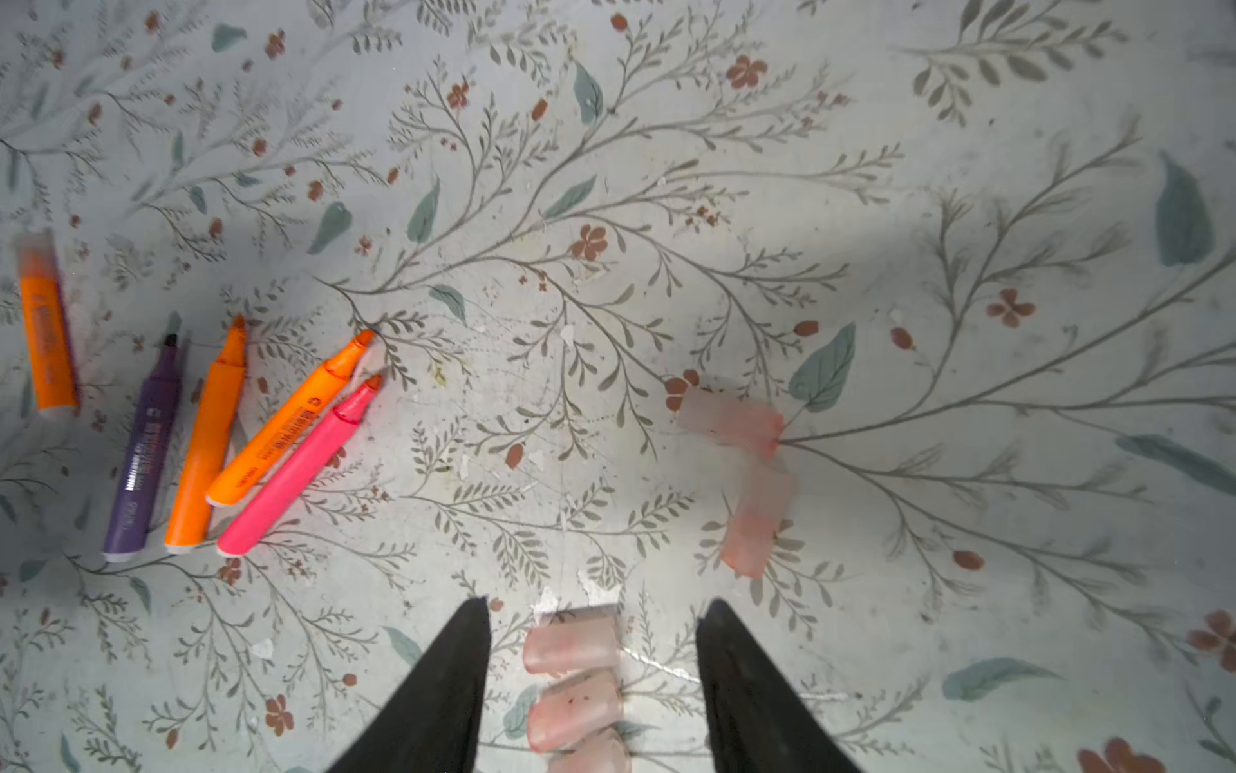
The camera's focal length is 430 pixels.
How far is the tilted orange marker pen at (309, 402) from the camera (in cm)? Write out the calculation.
Actual span ≈ 12.0 cm
Endpoints: (215, 505), (372, 333)
Span in the image = √((372 - 215)² + (505 - 333)²) = 233 px
Distance = focal length × actual span / span in the image = 430 × 12.0 / 233 = 22.1 cm
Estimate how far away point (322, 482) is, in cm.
22.1
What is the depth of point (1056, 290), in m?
0.142
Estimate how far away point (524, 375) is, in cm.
19.4
